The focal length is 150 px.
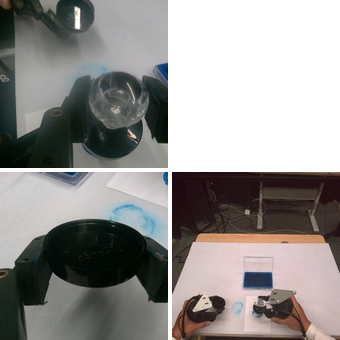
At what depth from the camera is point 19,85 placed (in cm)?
21.7

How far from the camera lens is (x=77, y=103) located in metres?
0.08

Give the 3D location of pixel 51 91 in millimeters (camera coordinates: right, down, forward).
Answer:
(-42, 11, 207)

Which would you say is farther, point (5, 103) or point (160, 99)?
point (5, 103)

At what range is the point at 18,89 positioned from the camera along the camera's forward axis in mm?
212

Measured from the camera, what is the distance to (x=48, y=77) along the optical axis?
223 millimetres

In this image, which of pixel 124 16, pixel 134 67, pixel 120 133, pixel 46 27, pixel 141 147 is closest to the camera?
pixel 120 133

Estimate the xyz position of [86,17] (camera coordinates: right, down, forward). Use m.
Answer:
(0.004, -0.095, 0.216)

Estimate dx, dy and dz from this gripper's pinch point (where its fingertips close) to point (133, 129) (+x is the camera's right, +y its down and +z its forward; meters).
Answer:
(0.010, 0.023, -0.009)

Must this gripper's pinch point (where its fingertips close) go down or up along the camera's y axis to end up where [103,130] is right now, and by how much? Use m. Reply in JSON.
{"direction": "down", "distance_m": 0.022}

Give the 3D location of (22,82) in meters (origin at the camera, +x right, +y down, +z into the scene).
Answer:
(-0.084, -0.002, 0.220)

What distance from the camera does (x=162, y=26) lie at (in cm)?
29.7

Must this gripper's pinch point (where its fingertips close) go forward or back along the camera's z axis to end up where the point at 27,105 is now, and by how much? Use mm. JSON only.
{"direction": "forward", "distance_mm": 87}

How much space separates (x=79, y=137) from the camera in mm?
84

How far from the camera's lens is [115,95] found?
8.9 cm

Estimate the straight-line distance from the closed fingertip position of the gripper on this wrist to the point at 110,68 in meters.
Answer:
0.13

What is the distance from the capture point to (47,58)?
0.25 meters

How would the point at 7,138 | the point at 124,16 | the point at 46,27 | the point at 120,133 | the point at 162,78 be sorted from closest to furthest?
the point at 7,138
the point at 120,133
the point at 162,78
the point at 46,27
the point at 124,16

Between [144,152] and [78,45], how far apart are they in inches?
7.60

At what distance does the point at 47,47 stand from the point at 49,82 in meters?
0.07

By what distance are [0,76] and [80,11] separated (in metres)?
0.18

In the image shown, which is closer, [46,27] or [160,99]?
[160,99]

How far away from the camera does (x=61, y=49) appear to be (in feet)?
0.85

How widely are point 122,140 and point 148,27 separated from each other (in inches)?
10.70

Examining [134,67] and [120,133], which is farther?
[134,67]

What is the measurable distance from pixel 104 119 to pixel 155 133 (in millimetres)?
30

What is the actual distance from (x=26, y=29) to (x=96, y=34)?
128mm
